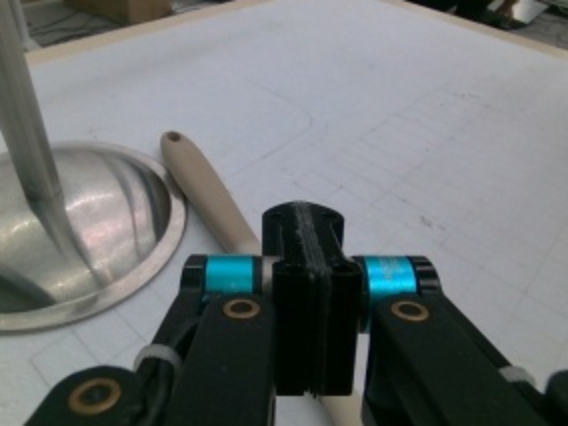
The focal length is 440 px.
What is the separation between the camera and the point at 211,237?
23.9cm

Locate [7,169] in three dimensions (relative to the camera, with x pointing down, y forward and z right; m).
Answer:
(-0.026, 0.249, -0.166)

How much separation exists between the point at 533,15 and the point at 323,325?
138.78 inches

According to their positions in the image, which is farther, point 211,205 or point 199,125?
point 199,125

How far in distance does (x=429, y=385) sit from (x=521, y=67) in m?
0.525

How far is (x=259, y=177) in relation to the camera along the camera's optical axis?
11.23 inches

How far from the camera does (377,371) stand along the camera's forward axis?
68 millimetres

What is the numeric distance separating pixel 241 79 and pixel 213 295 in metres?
0.341

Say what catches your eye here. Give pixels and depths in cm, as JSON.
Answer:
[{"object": "handle", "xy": [207, 195], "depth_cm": 24.4}]

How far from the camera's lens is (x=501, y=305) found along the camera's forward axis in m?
0.228

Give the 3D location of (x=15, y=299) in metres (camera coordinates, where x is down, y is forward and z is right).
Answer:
(0.039, 0.190, -0.123)

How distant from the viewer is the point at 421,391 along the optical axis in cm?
5.5

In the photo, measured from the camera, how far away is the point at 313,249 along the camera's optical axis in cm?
8.0

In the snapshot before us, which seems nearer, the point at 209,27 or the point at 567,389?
the point at 567,389

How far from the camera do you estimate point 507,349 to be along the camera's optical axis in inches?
8.21

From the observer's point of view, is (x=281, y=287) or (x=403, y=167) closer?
(x=281, y=287)

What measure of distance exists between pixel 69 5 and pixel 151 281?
251.8cm

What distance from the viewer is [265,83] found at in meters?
0.389
